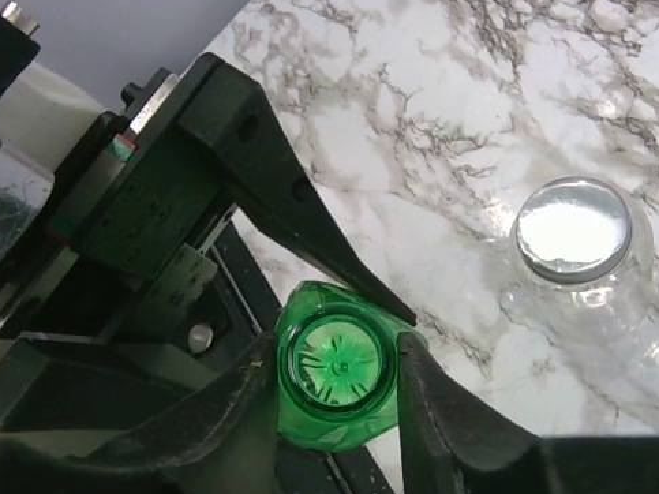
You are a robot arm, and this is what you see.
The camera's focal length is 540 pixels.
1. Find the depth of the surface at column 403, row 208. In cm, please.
About 46cm
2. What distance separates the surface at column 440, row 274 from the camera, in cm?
About 42cm
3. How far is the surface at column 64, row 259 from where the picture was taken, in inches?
About 6in
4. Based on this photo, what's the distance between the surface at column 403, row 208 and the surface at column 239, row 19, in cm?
About 37cm
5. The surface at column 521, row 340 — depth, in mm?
About 369mm
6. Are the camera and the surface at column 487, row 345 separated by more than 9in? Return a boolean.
True
